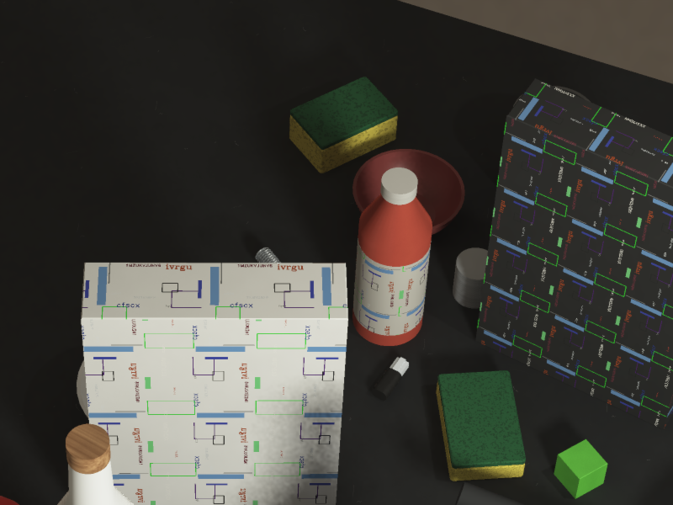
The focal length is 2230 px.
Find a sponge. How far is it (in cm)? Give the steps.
Location: (343, 124)
Opposite edges: (296, 146), (390, 102)
Span in the image = √((390 - 296)² + (146 - 102)²) = 104 px
Real span ≈ 9.7 cm
Distance from the camera = focal length · real span / span in the image = 2230 · 9.7 / 104 = 208.0 cm
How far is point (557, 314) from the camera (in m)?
1.883
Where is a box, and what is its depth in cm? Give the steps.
Location: (218, 379)
Opposite edges: (86, 383), (343, 383)
Span in the image = 343 - 86 = 257 px
Real span ≈ 19.3 cm
Distance from the camera = focal length · real span / span in the image = 2230 · 19.3 / 257 = 167.5 cm
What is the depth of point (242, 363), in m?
1.655
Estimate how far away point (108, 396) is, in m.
1.681
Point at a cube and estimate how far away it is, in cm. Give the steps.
Location: (580, 469)
Opposite edges: (565, 450), (596, 487)
Span in the image = √((596 - 565)² + (487 - 450)²) = 48 px
Real span ≈ 4.2 cm
Distance from the camera = focal length · real span / span in the image = 2230 · 4.2 / 48 = 195.1 cm
